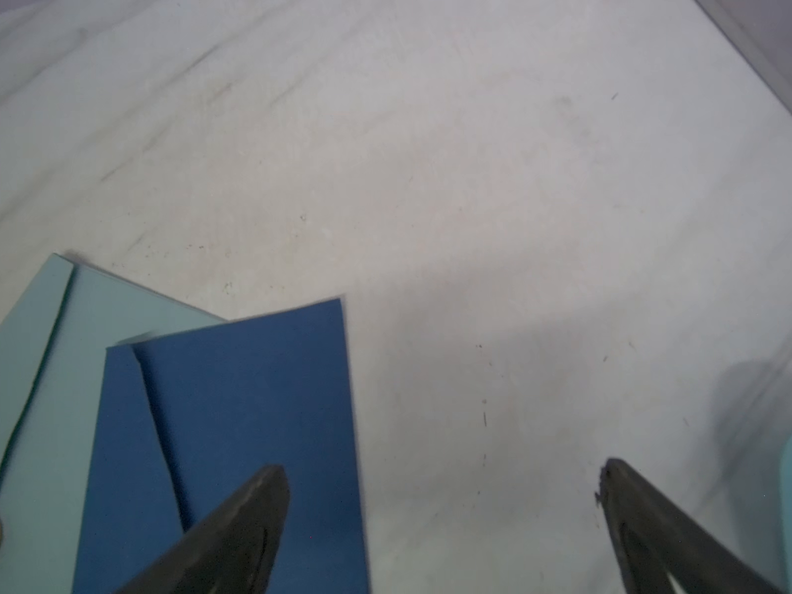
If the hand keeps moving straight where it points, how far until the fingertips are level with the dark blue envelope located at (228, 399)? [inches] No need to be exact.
2 inches
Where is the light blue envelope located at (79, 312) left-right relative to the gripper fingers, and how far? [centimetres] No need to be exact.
left: 18 centimetres
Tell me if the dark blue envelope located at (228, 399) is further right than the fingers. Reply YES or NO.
NO
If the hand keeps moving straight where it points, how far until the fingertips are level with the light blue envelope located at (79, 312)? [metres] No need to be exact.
0.08 metres
